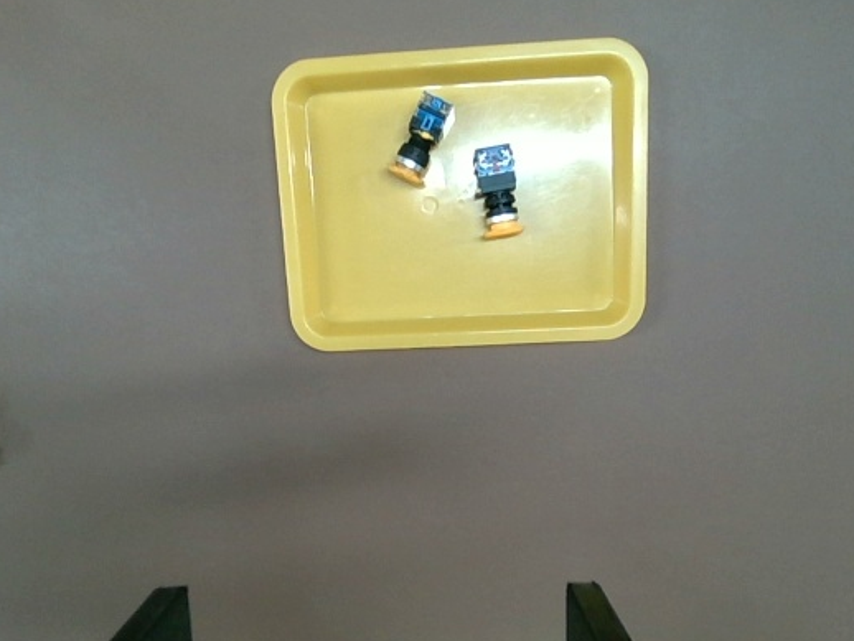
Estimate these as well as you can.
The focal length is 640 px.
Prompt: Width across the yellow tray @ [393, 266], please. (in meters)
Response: Close to 0.331m.

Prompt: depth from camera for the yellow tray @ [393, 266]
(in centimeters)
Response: Estimated at 62.0cm.

